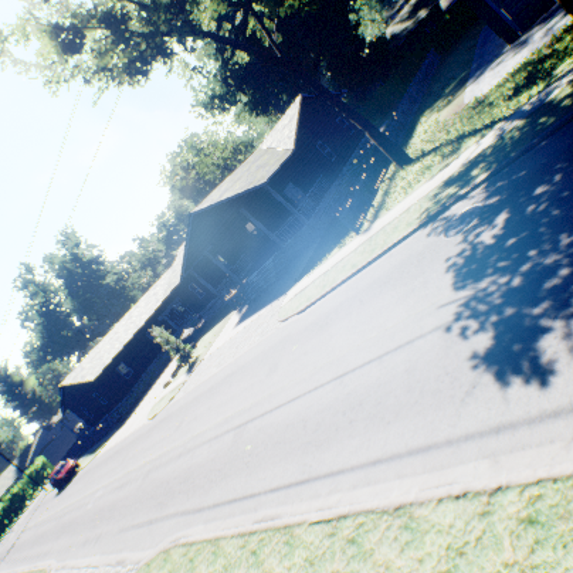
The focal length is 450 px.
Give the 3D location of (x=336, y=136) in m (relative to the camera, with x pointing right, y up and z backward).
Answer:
(3.59, 11.02, -32.67)

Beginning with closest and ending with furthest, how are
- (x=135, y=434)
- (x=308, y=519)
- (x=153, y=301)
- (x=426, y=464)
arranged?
1. (x=426, y=464)
2. (x=308, y=519)
3. (x=135, y=434)
4. (x=153, y=301)

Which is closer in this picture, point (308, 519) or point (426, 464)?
point (426, 464)

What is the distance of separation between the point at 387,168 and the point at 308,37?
28.1 meters

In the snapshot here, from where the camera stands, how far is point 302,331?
1617 centimetres

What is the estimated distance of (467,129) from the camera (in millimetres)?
17157

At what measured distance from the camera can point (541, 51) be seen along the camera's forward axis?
1657 centimetres

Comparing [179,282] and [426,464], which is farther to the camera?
[179,282]

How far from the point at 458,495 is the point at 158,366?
161 ft

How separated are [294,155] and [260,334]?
13443mm

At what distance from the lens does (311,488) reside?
882cm

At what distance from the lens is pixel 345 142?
33.0m

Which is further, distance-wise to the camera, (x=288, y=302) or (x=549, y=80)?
(x=288, y=302)

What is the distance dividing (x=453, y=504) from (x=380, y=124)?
41.6 meters

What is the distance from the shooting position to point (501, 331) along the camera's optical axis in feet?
24.7

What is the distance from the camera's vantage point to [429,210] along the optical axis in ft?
45.8

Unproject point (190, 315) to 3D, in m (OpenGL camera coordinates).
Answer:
(-10.34, -2.94, -48.09)

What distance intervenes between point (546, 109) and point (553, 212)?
504 cm

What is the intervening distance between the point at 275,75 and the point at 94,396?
36.7 meters

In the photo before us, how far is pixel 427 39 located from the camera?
133ft

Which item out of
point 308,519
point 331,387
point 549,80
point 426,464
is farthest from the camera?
point 549,80

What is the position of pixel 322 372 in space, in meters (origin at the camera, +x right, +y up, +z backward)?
(0.89, -2.18, -12.16)

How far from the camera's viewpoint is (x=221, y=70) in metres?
42.7
